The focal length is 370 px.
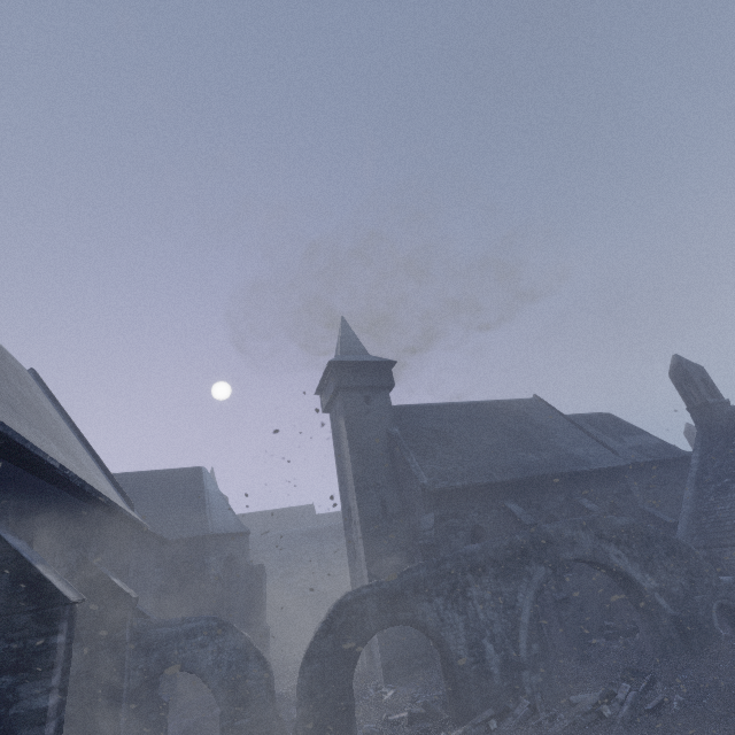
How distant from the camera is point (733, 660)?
1183 cm

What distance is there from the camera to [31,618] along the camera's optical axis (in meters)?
4.99

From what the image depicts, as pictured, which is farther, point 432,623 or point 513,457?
point 513,457

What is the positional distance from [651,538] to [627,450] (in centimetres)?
1082

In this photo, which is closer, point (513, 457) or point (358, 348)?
point (513, 457)

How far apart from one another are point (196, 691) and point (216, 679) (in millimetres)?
10446

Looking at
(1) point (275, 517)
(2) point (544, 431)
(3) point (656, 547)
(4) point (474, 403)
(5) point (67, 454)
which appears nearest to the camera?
(5) point (67, 454)

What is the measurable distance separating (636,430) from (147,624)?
30204 millimetres

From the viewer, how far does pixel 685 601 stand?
1311cm

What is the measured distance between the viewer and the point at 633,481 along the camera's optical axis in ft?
69.1

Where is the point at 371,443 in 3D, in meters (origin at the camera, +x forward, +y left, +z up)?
(20.30, -0.22, -4.22)

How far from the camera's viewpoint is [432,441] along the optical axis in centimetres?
2072

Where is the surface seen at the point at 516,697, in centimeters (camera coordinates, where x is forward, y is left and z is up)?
(1070, -433, -962)

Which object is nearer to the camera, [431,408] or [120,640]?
[120,640]

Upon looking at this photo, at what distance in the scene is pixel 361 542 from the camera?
702 inches

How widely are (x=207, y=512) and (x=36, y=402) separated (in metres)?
13.5

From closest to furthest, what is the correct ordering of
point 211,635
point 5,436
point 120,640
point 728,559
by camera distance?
point 5,436 → point 120,640 → point 211,635 → point 728,559

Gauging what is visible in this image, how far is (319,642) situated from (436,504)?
8.21 meters

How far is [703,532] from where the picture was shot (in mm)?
17531

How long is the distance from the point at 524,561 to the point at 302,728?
26.8 ft

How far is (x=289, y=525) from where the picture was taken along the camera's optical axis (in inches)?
2016

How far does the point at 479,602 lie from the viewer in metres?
11.7

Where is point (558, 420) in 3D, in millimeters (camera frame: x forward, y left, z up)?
(24953, -12983, -3626)
